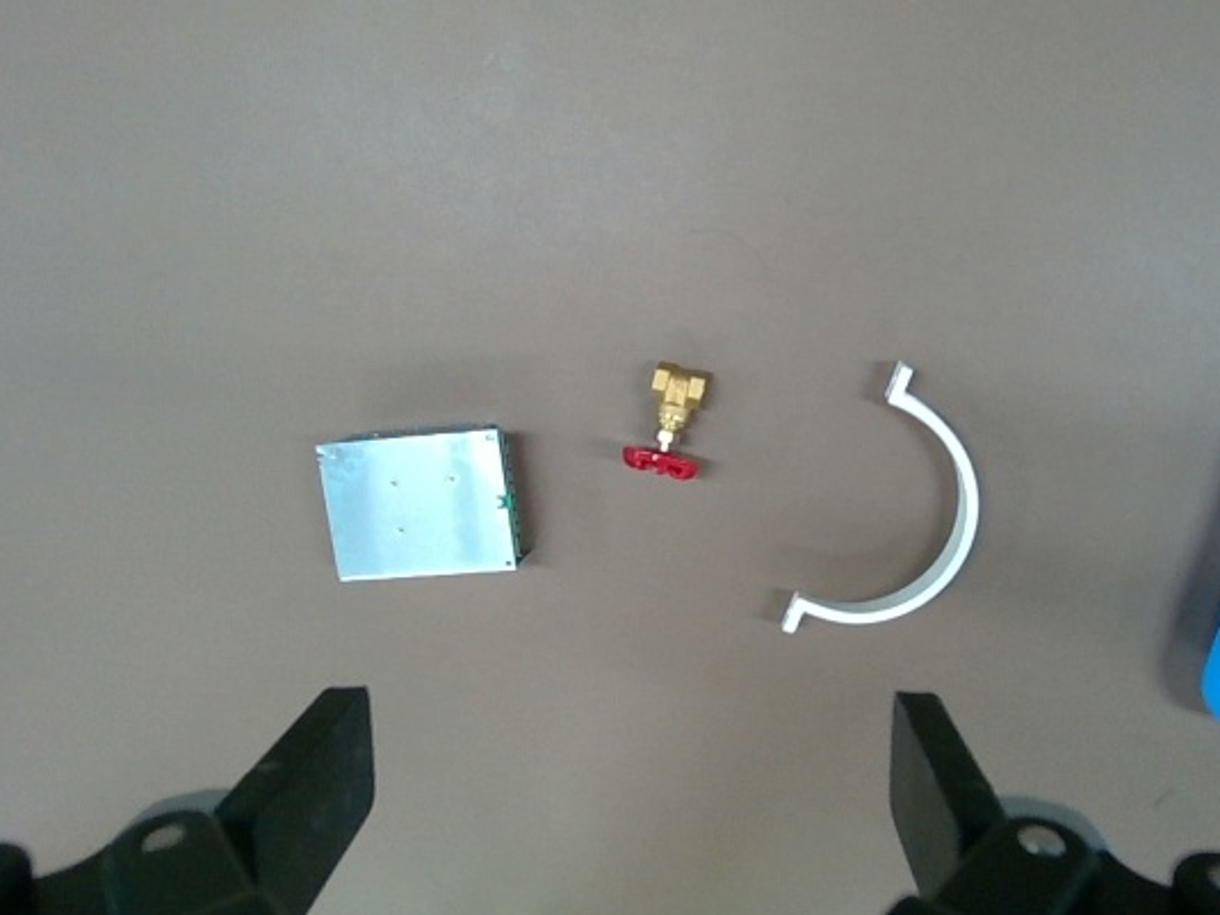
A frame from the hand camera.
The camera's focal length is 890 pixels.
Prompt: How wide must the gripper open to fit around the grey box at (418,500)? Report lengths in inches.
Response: 5.3 inches

